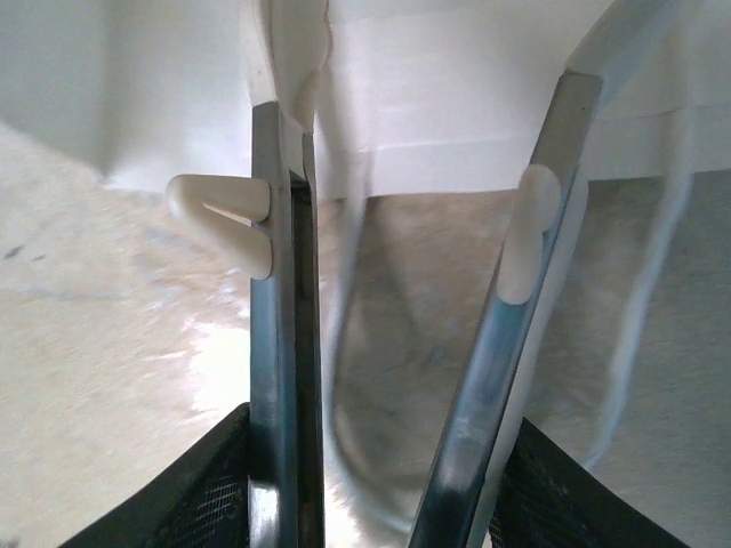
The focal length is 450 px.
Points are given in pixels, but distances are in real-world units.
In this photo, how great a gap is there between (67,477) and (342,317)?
9.9 cm

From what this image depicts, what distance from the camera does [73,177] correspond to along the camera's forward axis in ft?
0.45

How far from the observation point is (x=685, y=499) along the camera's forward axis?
4.58 inches

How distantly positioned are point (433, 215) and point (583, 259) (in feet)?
0.14

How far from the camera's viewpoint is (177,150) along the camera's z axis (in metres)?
0.13

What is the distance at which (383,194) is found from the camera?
0.13m

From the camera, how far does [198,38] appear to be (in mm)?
132

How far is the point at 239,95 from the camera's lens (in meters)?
0.13

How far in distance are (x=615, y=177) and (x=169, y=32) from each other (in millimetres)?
136

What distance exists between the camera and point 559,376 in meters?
0.12

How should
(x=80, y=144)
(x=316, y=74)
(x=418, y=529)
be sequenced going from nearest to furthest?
(x=418, y=529)
(x=316, y=74)
(x=80, y=144)

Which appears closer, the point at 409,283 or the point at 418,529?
the point at 418,529

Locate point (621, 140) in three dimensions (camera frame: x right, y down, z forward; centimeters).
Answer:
(7.0, -3.5, 12.0)

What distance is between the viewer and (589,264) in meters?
0.12

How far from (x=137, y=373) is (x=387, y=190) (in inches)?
3.65

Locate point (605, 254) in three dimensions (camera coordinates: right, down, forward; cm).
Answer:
(6.5, -0.5, 12.0)
